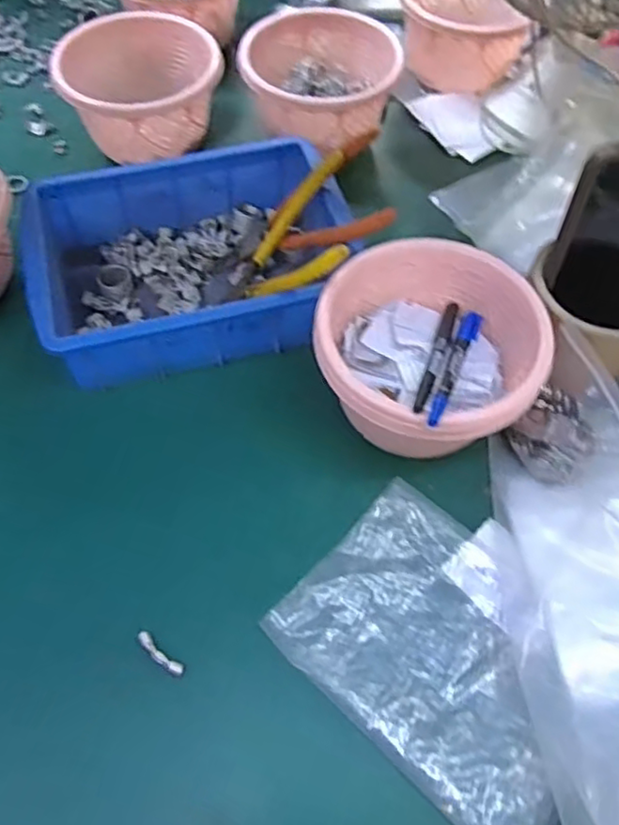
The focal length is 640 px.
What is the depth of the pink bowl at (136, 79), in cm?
61.5
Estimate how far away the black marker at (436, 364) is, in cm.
43.0
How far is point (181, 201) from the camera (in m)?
0.491
